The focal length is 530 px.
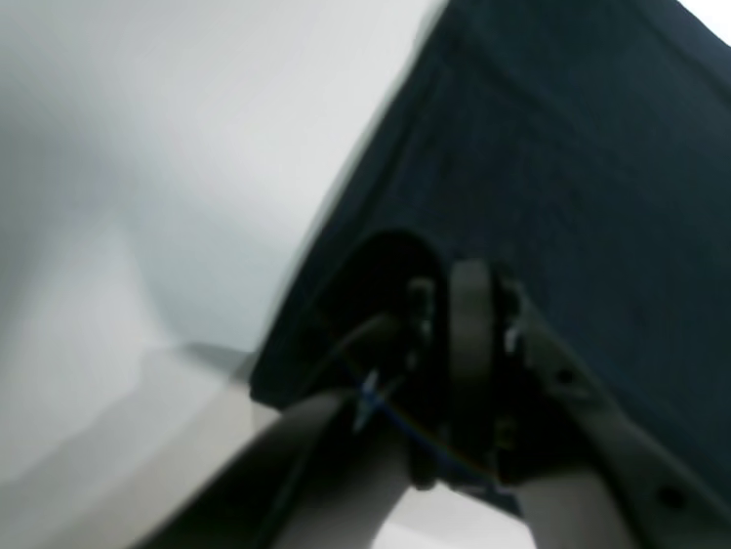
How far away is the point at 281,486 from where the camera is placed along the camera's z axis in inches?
2.51

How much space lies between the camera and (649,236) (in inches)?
9.87

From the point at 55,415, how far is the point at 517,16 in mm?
269

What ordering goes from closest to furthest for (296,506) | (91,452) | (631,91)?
(296,506) → (91,452) → (631,91)

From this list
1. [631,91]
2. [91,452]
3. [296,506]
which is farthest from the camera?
[631,91]

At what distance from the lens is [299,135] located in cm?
22.7

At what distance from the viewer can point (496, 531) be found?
0.193 meters

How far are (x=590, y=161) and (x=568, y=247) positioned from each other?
0.171 feet

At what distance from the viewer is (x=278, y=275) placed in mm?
207

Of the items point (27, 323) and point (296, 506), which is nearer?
point (296, 506)

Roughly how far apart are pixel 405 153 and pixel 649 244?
0.429 feet

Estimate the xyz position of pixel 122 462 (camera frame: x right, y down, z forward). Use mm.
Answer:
(-75, 60, 180)

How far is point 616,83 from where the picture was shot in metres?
0.278

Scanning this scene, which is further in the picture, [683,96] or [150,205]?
[683,96]

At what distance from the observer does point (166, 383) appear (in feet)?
0.621

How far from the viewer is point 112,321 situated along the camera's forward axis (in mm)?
192

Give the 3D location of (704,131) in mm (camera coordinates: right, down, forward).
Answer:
(196, -84, 283)

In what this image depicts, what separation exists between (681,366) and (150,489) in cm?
22.6

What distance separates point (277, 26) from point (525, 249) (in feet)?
0.471

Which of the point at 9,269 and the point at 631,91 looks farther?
the point at 631,91

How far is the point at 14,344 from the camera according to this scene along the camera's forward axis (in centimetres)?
18.5

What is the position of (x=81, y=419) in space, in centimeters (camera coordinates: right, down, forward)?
(-8.8, 4.6, 18.2)

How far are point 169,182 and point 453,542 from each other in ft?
0.553
